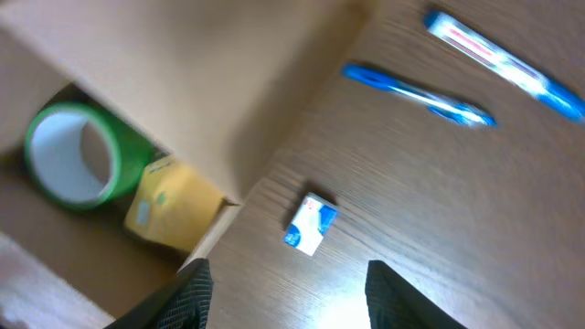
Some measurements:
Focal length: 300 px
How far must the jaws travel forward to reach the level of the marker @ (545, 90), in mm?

158mm

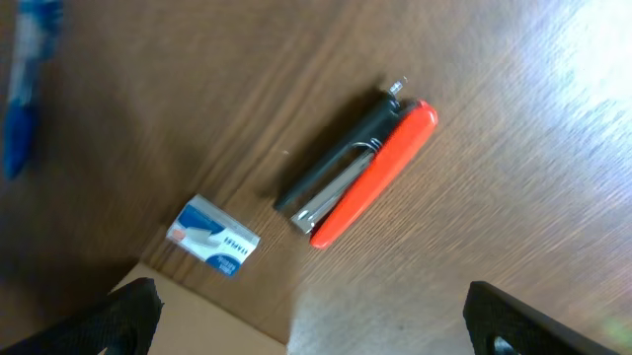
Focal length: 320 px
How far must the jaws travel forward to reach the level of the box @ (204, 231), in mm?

100mm

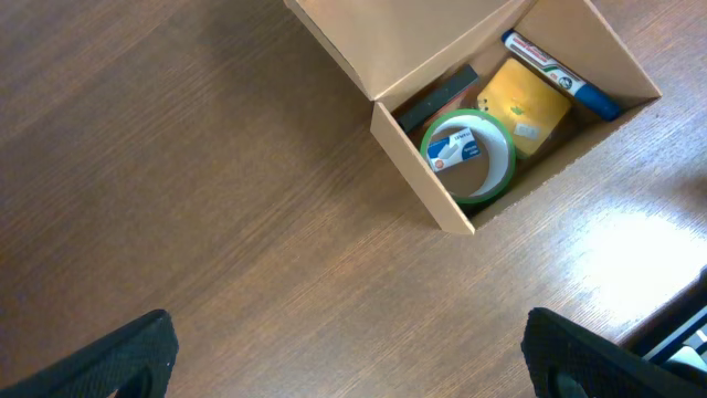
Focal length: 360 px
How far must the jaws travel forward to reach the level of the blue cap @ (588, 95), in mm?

269mm

